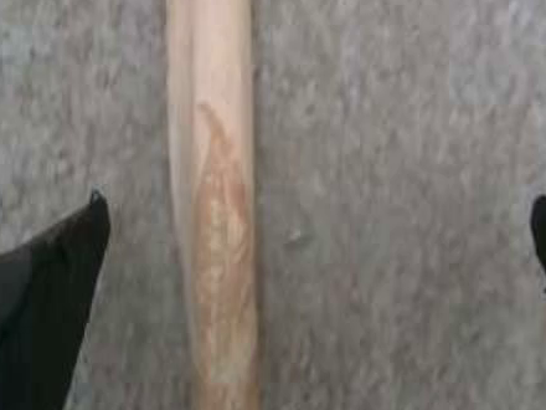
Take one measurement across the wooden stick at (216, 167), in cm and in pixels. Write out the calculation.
Real span: about 1.8 cm
Edge pixels: (169, 168), (253, 167)
Apparent span = sqrt((253 - 169)^2 + (168 - 167)^2) = 84 px
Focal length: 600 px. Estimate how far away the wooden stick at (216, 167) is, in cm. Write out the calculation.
Depth = focal length * real span / apparent span = 600 * 1.8 / 84 = 12.9 cm
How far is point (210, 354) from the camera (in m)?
0.116
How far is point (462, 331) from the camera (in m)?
0.125
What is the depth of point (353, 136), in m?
0.129
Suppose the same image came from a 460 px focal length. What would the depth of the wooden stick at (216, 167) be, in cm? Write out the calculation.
Depth = focal length * real span / apparent span = 460 * 1.8 / 84 = 9.9 cm
